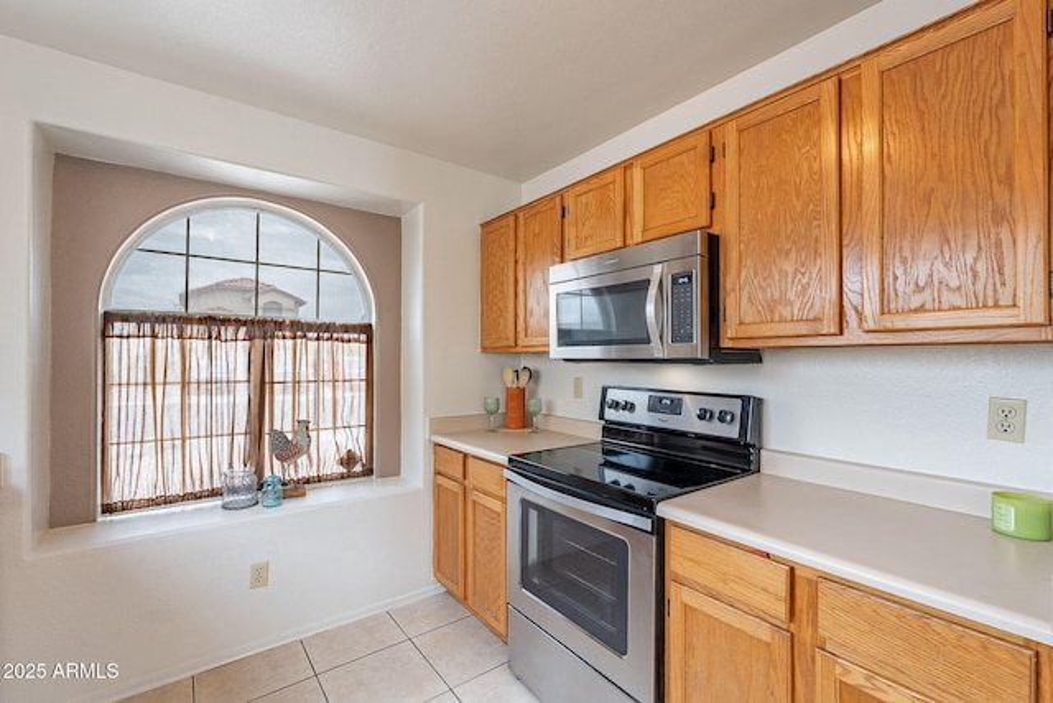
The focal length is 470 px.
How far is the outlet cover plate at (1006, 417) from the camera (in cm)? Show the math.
Edges: (1007, 398), (1007, 442)
Physical size: about 12.0 cm
Apparent size = 442 - 398 = 44 px
Depth = focal length * physical size / apparent size = 470 * 12.0 / 44 = 128.2 cm
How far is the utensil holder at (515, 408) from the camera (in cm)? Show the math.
Edges: (515, 386), (515, 429)
Physical size: about 26.2 cm
Apparent size = 429 - 386 = 43 px
Depth = focal length * physical size / apparent size = 470 * 26.2 / 43 = 286.4 cm
